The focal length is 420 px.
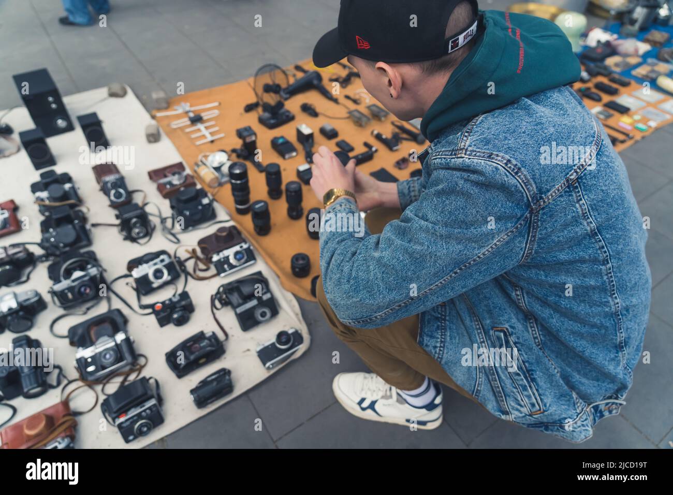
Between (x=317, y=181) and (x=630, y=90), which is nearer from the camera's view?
(x=317, y=181)

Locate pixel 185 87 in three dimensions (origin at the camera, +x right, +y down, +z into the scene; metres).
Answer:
(-1.39, -1.48, 3.86)

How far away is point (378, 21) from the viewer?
3.64ft

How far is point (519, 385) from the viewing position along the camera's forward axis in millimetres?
1332

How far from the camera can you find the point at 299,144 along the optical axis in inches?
128

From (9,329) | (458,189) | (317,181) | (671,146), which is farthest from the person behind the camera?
(671,146)

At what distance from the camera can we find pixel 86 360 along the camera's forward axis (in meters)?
1.88

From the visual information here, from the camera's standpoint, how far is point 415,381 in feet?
5.76

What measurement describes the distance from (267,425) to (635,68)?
497cm

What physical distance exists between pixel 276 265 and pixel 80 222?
1.20 m

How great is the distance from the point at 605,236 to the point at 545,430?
0.74 meters

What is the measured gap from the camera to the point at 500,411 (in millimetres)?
1433

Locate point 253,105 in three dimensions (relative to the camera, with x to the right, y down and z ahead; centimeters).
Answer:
(-70, -121, 355)

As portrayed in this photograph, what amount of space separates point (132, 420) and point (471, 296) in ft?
4.85

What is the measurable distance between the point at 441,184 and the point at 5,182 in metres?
3.09

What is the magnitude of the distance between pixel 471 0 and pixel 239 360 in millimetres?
1746

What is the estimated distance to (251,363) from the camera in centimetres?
205

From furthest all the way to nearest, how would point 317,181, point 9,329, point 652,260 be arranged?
point 652,260 > point 9,329 > point 317,181

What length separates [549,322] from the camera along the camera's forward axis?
1254mm

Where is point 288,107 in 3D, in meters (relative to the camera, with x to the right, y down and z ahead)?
(-0.42, -1.20, 3.61)

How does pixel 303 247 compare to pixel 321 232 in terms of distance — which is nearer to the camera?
pixel 321 232

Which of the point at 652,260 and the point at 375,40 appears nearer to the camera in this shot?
the point at 375,40

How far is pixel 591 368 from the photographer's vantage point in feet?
4.26
